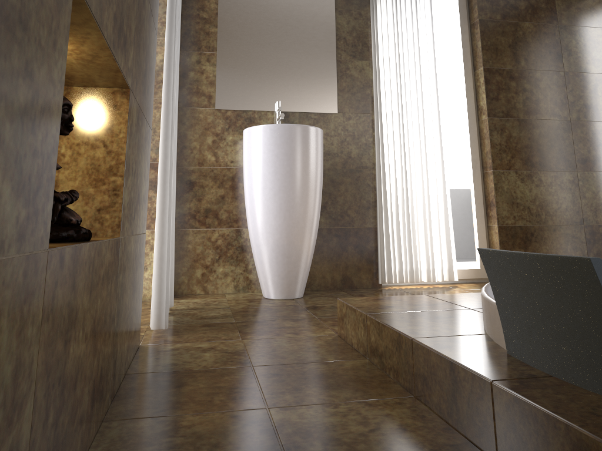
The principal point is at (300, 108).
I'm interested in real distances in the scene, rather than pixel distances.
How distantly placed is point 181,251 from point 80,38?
2.20 meters

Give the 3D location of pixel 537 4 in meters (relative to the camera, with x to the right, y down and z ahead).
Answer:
(1.73, -0.76, 3.72)

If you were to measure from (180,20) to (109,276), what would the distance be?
1741 mm

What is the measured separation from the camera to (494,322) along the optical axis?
113 cm

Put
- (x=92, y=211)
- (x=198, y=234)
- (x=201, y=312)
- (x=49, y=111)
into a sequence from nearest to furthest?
(x=49, y=111) < (x=92, y=211) < (x=201, y=312) < (x=198, y=234)

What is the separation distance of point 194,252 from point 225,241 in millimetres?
180

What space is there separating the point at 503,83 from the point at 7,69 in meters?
3.48

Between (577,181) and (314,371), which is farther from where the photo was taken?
(577,181)

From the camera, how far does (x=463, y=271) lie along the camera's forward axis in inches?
129

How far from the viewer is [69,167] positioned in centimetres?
118

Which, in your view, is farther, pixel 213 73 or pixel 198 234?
pixel 213 73

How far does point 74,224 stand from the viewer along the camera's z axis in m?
0.86

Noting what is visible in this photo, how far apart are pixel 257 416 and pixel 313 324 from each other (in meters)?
0.97

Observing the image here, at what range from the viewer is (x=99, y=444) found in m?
0.91

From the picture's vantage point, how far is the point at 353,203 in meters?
3.13

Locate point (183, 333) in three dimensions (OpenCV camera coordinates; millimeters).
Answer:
(-423, 809, 1825)

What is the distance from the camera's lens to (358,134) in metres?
3.23

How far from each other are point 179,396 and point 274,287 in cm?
149

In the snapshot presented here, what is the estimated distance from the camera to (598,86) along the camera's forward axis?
12.0 feet

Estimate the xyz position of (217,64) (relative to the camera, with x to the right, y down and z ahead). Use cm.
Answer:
(-52, -27, 314)

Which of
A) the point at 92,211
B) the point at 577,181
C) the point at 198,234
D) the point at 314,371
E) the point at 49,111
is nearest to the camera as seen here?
the point at 49,111

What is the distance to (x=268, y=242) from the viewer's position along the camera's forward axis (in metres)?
2.62

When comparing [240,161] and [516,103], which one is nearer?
[240,161]
